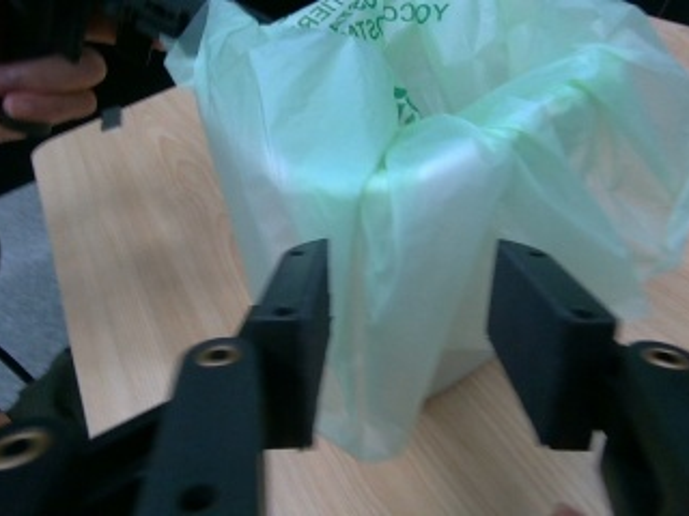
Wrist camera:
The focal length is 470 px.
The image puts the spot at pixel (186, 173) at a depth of 16.5 inches.
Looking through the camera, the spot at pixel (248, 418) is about 2.3 inches away.
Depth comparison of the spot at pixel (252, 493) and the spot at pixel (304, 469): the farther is the spot at pixel (304, 469).
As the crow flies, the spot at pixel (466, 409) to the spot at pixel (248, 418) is 7.8 inches.
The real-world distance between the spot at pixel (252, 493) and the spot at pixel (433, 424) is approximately 7.9 inches.
